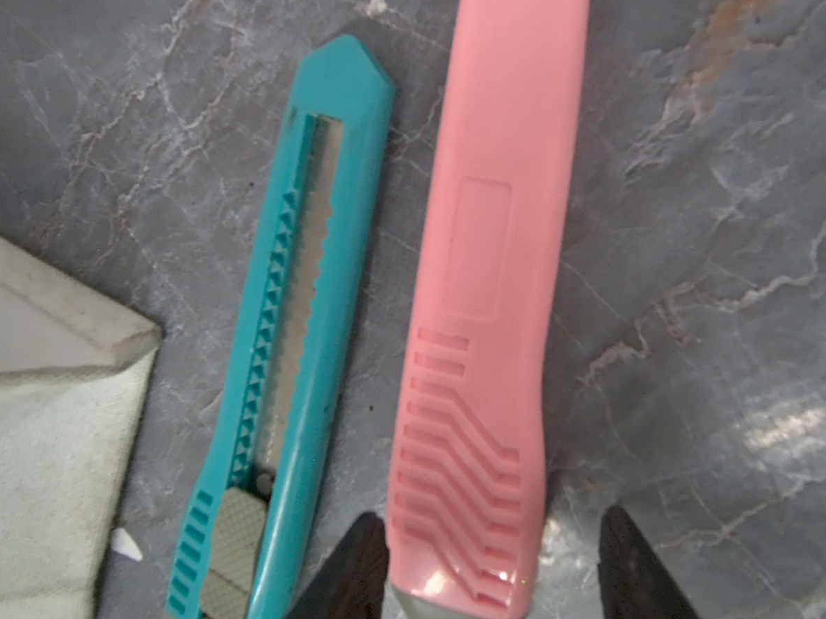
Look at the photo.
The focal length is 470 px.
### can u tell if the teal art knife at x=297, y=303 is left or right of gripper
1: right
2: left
2: left

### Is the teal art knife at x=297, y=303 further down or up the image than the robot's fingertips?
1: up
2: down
1: up

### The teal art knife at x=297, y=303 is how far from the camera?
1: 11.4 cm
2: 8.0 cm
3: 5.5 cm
1: 11.4 cm

